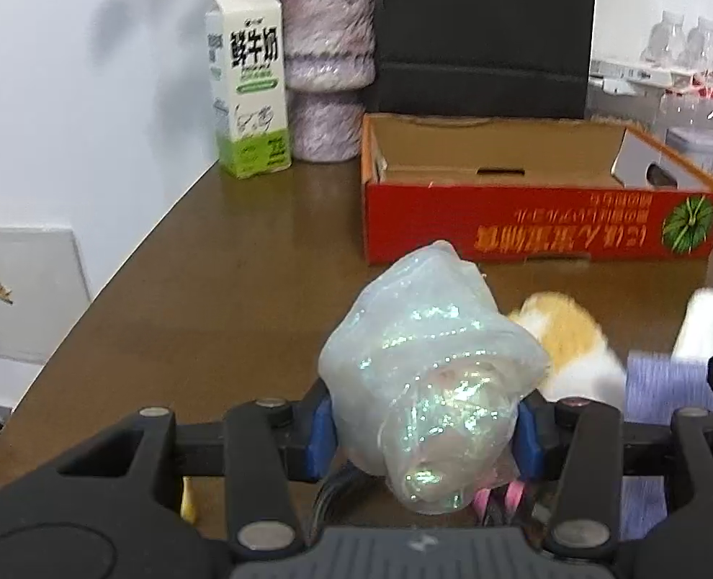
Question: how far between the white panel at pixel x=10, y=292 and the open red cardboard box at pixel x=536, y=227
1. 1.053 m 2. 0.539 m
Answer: 1. 1.053 m

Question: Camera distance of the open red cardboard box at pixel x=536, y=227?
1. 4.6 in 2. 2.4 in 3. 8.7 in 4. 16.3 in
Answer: 4. 16.3 in

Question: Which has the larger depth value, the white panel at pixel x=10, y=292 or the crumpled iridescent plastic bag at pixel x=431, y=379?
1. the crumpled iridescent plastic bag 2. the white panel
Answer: 2. the white panel

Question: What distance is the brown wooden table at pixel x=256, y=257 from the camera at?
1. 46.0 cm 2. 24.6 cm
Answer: 1. 46.0 cm

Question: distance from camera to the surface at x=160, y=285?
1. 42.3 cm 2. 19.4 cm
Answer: 1. 42.3 cm

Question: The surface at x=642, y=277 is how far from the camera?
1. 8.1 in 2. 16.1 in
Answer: 2. 16.1 in

